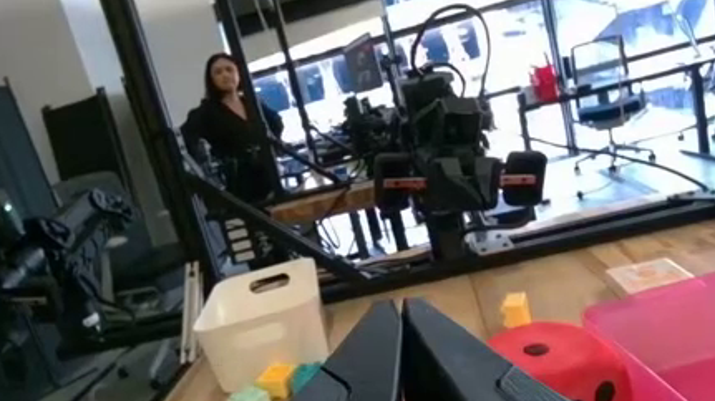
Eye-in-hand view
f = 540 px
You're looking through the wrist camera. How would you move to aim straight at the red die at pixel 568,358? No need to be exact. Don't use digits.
Right by one hundred twenty millimetres, down by one hundred thirty-three millimetres
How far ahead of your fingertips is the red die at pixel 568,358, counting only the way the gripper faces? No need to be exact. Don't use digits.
One hundred ninety-three millimetres
